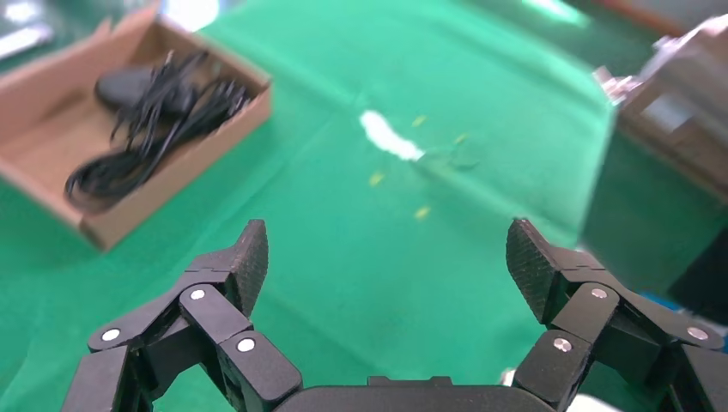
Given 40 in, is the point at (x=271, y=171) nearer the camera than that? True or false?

True.

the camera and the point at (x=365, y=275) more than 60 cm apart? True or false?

False.

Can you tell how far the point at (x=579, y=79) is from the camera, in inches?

About 26 in.

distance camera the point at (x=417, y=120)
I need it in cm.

About 52 cm.

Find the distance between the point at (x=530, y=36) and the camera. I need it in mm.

About 690 mm.

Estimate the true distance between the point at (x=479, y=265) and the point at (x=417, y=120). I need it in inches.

About 9 in.

